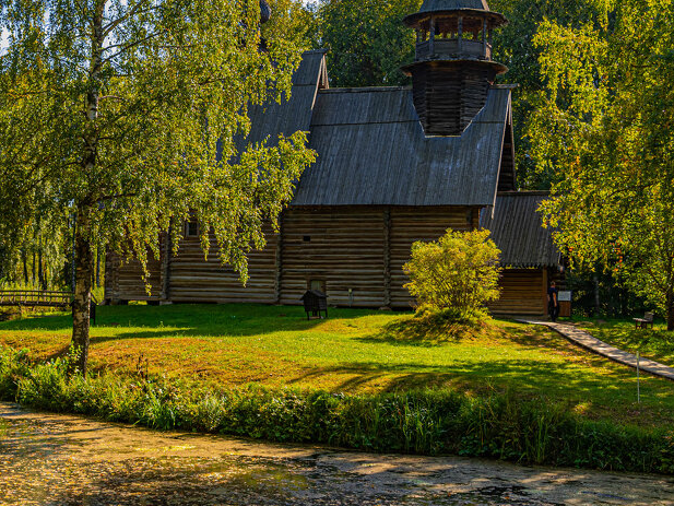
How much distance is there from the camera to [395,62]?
4624 cm

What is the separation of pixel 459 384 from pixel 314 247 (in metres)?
16.2

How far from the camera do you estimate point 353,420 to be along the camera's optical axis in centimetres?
1303

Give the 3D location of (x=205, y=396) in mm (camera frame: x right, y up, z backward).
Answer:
(-2149, -2326, -14110)

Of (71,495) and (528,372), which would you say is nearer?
(71,495)

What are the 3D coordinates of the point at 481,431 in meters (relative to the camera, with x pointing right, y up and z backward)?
(1.96, -2.46, -12.59)

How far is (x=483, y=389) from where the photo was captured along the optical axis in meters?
14.2

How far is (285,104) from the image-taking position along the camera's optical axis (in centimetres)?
3164

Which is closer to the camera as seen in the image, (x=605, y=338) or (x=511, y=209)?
(x=605, y=338)

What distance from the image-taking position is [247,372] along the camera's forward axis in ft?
51.9

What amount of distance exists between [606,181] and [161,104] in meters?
9.02

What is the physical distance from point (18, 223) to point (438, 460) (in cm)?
835

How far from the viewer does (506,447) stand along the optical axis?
1238 centimetres

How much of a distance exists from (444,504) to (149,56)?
9.70 meters

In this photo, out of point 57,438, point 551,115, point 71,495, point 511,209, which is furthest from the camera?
point 511,209

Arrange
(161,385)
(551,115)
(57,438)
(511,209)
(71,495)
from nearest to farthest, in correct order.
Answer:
(71,495) → (57,438) → (161,385) → (551,115) → (511,209)

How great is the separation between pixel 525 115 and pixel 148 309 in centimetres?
2397

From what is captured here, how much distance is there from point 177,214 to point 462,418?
21.1 feet

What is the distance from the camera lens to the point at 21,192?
15.0 metres

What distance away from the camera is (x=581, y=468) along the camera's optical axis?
1192 centimetres

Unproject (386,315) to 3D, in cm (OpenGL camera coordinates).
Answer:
(145, -189, -2725)

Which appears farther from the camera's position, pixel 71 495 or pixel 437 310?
pixel 437 310

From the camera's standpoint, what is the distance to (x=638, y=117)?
668 inches
